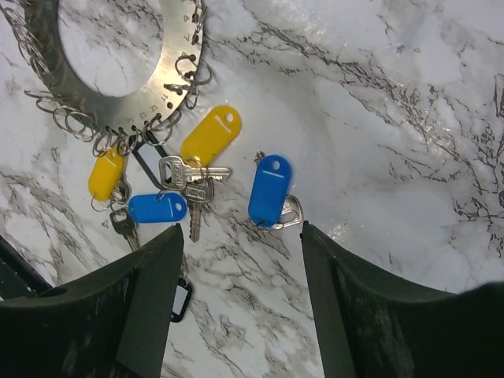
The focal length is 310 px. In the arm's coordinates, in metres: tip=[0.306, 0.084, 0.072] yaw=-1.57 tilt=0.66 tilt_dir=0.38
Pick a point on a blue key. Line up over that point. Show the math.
Blue key: at (273, 173)
Going straight down, the gripper lands at: (268, 199)
Gap right in the picture ≈ 0.003 m
Gap up in the picture ≈ 0.017 m
Picture right, in the arm's axes = (cos(yaw), sin(yaw)) = (cos(-1.57), sin(-1.57)) = (0.001, -1.000)
Picture up, in the arm's axes = (-sin(yaw), cos(yaw)) = (1.000, 0.001)
Move = gap right × picture right + gap up × picture up = 0.003 × (0.001, -1.000) + 0.017 × (1.000, 0.001) = (0.017, -0.003) m
Target = tip + move = (0.306, 0.084) + (0.017, -0.003) = (0.323, 0.081) m
Distance to move = √(0.017² + (-0.003)²) = 0.017 m
Lined up to begin with (within 0.02 m)? 0.017 < 0.02, so yes
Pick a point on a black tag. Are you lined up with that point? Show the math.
Black tag: at (147, 155)
Going straight down, the gripper lands at: (268, 199)
Gap right in the picture ≈ -0.090 m
Gap up in the picture ≈ 0.025 m
Picture right, in the arm's axes = (cos(yaw), sin(yaw)) = (cos(-1.57), sin(-1.57)) = (0.001, -1.000)
Picture up, in the arm's axes = (-sin(yaw), cos(yaw)) = (1.000, 0.001)
Move = gap right × picture right + gap up × picture up = -0.090 × (0.001, -1.000) + 0.025 × (1.000, 0.001) = (0.025, 0.090) m
Target = tip + move = (0.306, 0.084) + (0.025, 0.090) = (0.331, 0.174) m
Distance to move = √(0.025² + 0.090²) = 0.093 m
Lined up (within 0.02 m)? 0.093 ≥ 0.02, so no
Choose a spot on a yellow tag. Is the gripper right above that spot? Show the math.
Yellow tag: at (219, 127)
Going straight down, the gripper lands at: (268, 199)
Gap right in the picture ≈ -0.033 m
Gap up in the picture ≈ 0.045 m
Picture right, in the arm's axes = (cos(yaw), sin(yaw)) = (cos(-1.57), sin(-1.57)) = (0.001, -1.000)
Picture up, in the arm's axes = (-sin(yaw), cos(yaw)) = (1.000, 0.001)
Move = gap right × picture right + gap up × picture up = -0.033 × (0.001, -1.000) + 0.045 × (1.000, 0.001) = (0.045, 0.033) m
Target = tip + move = (0.306, 0.084) + (0.045, 0.033) = (0.351, 0.117) m
Distance to move = √(0.045² + 0.033²) = 0.056 m
Lined up (within 0.02 m)? 0.056 ≥ 0.02, so no
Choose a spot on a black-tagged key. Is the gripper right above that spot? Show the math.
Black-tagged key: at (184, 287)
Going straight down, the gripper lands at: (268, 199)
Gap right in the picture ≈ -0.069 m
Gap up in the picture ≈ -0.079 m
Picture right, in the arm's axes = (cos(yaw), sin(yaw)) = (cos(-1.57), sin(-1.57)) = (0.001, -1.000)
Picture up, in the arm's axes = (-sin(yaw), cos(yaw)) = (1.000, 0.001)
Move = gap right × picture right + gap up × picture up = -0.069 × (0.001, -1.000) + (-0.079) × (1.000, 0.001) = (-0.079, 0.069) m
Target = tip + move = (0.306, 0.084) + (-0.079, 0.069) = (0.227, 0.153) m
Distance to move = √((-0.079)² + 0.069²) = 0.105 m
Lined up (within 0.02 m)? 0.105 ≥ 0.02, so no
